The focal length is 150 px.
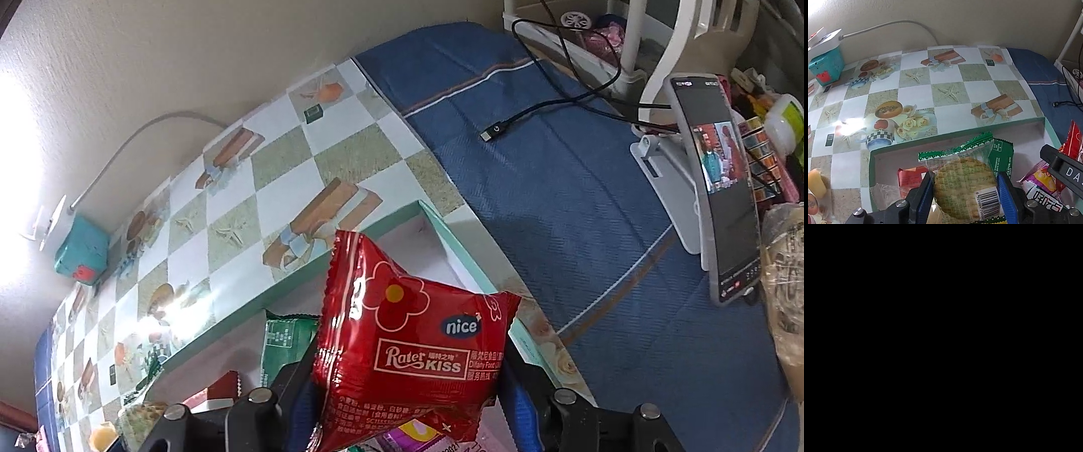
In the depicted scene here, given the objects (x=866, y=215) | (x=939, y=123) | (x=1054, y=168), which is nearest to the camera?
(x=866, y=215)

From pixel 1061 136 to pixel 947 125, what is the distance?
0.23 metres

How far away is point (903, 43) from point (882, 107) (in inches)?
8.10

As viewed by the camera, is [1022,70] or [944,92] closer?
[944,92]

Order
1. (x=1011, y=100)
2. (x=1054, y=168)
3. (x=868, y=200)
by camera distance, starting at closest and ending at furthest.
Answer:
1. (x=1054, y=168)
2. (x=868, y=200)
3. (x=1011, y=100)

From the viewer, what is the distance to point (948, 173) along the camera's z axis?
0.334 feet

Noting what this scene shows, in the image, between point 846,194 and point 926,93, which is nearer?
point 846,194

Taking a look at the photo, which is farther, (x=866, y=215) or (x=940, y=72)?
(x=940, y=72)

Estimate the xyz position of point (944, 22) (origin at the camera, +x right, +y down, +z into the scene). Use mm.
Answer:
(-11, -237, 346)

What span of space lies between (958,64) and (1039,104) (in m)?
0.21

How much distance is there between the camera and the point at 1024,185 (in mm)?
159

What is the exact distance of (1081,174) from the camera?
0.197 feet

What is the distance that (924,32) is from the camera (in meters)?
0.36

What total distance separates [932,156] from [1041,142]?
0.21 m

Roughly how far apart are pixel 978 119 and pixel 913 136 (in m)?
0.11

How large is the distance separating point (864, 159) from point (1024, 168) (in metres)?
0.26

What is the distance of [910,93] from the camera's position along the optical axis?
0.938 feet

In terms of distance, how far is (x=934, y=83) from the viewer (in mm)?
303

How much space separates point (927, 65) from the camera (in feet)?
1.12

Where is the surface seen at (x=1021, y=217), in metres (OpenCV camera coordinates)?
(0.038, 0.052, 0.055)

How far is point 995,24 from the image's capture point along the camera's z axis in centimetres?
36.4

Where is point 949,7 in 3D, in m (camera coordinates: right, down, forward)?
(-0.001, -0.266, 0.314)

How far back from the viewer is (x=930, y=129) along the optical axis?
0.24 meters
